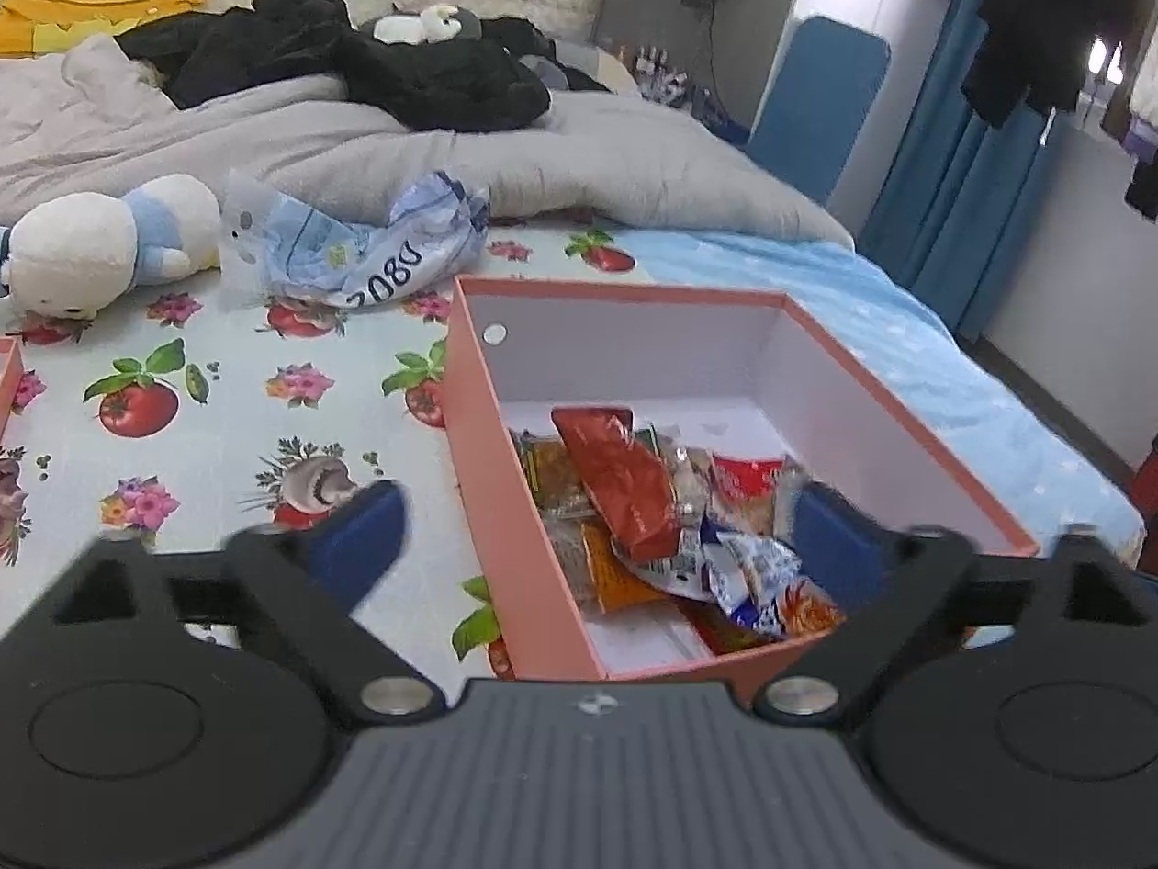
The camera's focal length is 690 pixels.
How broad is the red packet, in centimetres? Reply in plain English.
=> I'd estimate 5 cm.
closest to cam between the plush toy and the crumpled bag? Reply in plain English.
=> It looks like the plush toy is nearer.
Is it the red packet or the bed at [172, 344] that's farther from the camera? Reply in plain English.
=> The bed is further away.
